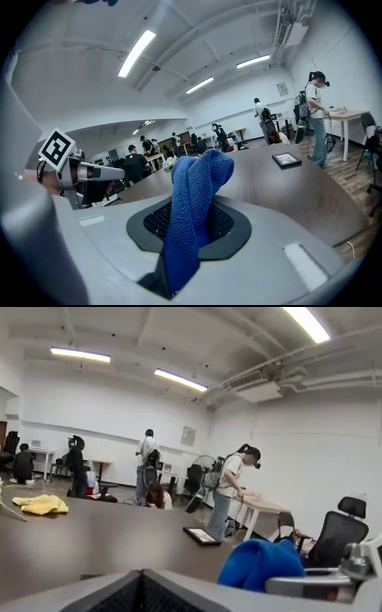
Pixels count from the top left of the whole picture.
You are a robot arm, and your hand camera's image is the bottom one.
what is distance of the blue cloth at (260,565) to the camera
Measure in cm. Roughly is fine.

~19 cm

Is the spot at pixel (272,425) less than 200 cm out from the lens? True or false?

False

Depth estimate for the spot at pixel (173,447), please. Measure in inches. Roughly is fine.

~194 in

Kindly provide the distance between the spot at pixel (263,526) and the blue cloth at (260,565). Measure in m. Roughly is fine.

~3.41 m

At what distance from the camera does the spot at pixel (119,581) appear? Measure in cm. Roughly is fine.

~7 cm

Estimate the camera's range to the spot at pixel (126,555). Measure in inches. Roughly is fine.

~15 in

